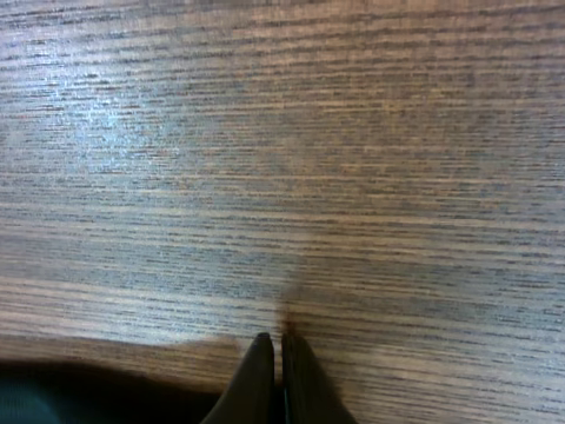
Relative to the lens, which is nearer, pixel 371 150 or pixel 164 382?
pixel 371 150

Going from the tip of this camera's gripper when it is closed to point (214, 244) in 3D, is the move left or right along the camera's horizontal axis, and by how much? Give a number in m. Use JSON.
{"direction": "left", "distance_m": 0.018}

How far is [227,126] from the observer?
8.7cm

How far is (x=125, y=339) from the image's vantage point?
0.371ft

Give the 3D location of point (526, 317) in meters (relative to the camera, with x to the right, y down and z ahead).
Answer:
(0.057, 0.024, 0.087)

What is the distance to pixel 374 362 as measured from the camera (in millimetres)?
99

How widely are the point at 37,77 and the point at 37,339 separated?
81 mm

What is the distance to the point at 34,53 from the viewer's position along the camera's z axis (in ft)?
0.296

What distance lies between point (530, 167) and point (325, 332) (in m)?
0.061

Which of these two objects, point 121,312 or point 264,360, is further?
point 121,312

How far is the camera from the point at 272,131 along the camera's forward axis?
0.085 metres

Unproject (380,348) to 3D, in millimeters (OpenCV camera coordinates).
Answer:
(25, 35, 97)

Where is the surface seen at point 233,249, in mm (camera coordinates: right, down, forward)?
(-12, 9, 97)

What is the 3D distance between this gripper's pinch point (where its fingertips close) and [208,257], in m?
0.030

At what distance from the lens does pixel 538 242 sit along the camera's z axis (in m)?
0.082

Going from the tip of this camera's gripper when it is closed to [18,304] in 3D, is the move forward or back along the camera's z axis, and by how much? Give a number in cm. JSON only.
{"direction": "forward", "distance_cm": 2.2}

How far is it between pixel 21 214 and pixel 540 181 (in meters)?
0.129

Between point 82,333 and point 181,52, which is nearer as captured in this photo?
point 181,52

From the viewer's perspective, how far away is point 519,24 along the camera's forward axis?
0.230ft

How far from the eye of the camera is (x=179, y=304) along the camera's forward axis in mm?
105

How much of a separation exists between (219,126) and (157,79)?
18 millimetres

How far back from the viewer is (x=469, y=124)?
77 mm

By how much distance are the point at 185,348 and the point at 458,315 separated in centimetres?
7.4

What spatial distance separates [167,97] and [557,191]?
8.7 centimetres

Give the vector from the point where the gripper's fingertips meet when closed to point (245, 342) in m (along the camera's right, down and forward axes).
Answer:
(-0.011, 0.001, 0.010)
